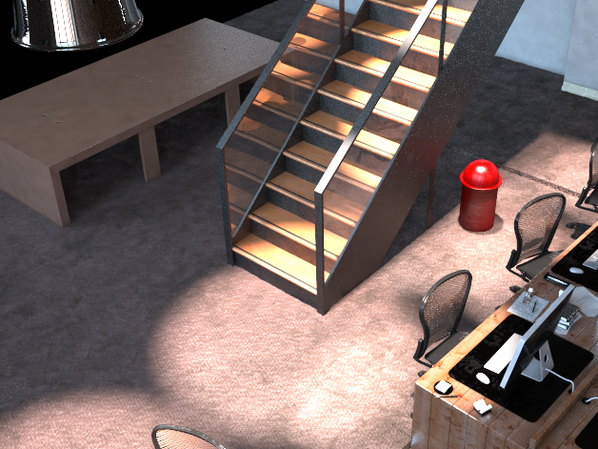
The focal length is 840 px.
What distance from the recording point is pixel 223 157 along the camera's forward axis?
7.39 meters

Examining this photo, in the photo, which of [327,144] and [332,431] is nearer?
[332,431]

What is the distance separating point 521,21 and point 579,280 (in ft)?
19.1

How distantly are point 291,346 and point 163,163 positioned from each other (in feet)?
11.2

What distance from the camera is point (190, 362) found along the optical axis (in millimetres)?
7015

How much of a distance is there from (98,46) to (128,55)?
25.9 ft

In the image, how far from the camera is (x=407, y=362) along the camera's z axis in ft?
22.7

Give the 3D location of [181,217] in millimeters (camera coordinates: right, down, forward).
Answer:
(-1217, -68, 8768)

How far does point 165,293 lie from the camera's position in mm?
7770

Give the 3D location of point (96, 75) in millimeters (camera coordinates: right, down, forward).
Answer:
(-2367, -1738, 9943)

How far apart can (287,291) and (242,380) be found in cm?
116

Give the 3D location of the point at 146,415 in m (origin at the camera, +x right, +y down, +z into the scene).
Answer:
(-1.18, 1.48, 6.55)

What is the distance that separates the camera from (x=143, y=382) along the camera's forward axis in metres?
6.83

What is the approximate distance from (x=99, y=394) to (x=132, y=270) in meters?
1.60

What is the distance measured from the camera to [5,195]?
30.2 feet

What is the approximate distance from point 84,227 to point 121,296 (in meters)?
1.27

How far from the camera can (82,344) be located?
7237 mm

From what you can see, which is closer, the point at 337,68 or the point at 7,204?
the point at 337,68

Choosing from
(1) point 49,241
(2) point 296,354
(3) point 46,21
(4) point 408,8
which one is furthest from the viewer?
(1) point 49,241

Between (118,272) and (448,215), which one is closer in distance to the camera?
(118,272)

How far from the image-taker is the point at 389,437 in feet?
20.6

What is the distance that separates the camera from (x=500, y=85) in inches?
437

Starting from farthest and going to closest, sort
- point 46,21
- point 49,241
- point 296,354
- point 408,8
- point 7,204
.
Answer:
point 7,204 → point 49,241 → point 408,8 → point 296,354 → point 46,21
